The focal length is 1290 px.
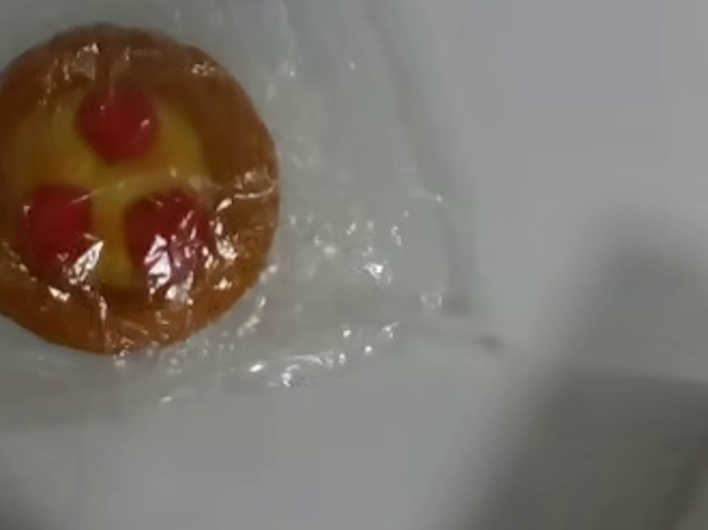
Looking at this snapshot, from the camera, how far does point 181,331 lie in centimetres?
29.0

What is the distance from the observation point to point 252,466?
0.301 metres

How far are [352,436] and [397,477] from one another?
14mm

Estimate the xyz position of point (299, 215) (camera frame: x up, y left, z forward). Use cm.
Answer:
(1.2, 1.3, 30.8)

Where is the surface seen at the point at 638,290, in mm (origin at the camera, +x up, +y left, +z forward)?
(-6, -65, 308)

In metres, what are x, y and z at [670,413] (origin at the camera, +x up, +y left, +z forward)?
(-0.033, -0.071, 0.304)

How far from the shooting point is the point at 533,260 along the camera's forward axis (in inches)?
12.15

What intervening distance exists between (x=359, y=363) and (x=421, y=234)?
34mm

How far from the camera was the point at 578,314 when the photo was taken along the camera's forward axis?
0.307 m

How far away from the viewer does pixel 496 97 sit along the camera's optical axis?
1.026ft

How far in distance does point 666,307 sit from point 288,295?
0.285 ft

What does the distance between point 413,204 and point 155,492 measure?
9.1 centimetres

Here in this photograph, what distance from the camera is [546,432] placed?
0.304 metres

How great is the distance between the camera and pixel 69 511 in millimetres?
300

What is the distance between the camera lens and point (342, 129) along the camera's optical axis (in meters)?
0.311

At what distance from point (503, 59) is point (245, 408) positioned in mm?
104

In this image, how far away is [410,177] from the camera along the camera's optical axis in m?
0.310

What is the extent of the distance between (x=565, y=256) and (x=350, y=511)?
0.255 feet
